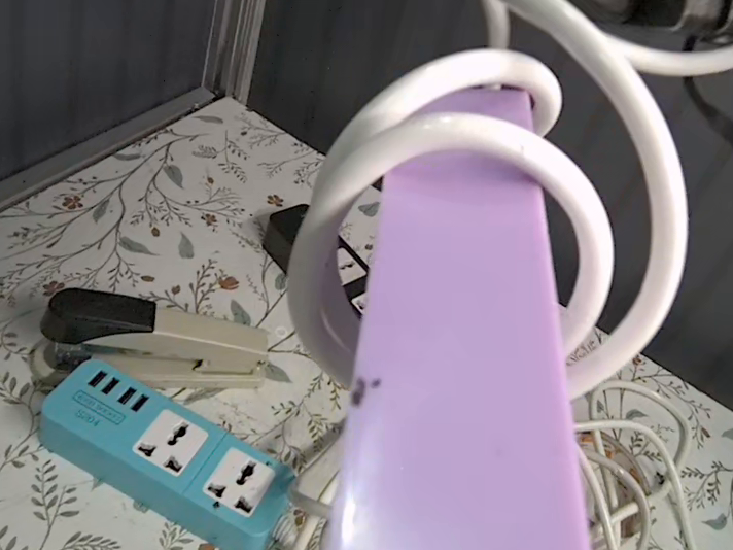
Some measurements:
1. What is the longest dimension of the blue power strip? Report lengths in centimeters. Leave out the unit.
15.9
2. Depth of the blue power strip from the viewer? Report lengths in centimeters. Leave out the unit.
42.5
